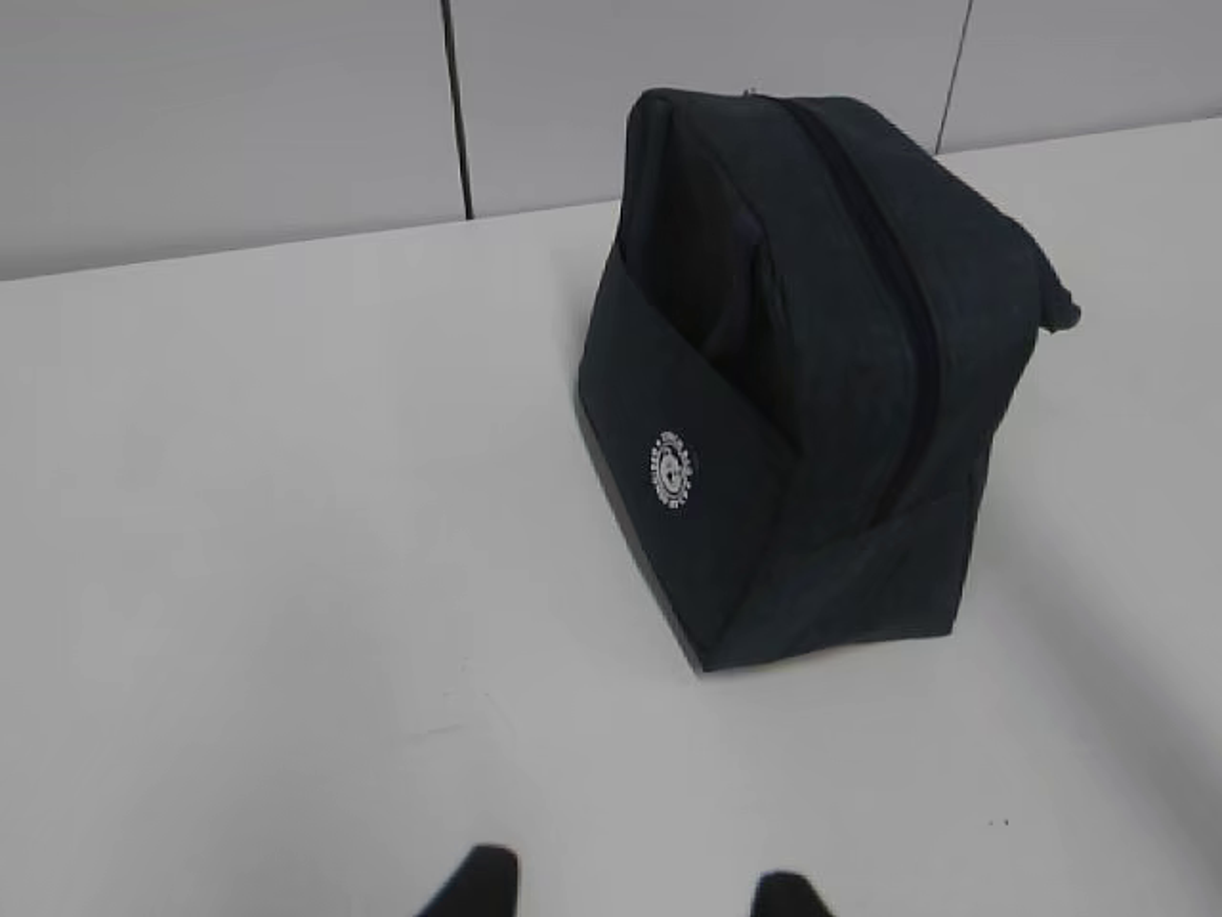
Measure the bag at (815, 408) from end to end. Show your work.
True size: about 22.7 cm
Opposite edges: (765, 661), (874, 112)
Apparent size = sqrt((874 - 765)^2 + (661 - 112)^2) = 560 px
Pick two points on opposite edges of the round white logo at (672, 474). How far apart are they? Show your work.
True size: about 3.2 cm
Opposite edges: (672, 432), (672, 509)
Apparent size = 509 - 432 = 77 px
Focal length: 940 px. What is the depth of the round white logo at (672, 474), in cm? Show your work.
Depth = focal length * true size / apparent size = 940 * 3.2 / 77 = 39.1 cm
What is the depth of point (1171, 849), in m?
0.344
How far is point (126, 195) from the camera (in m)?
0.618
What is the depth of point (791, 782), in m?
0.362
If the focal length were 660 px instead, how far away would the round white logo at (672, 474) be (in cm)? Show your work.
Depth = focal length * true size / apparent size = 660 * 3.2 / 77 = 27.4 cm
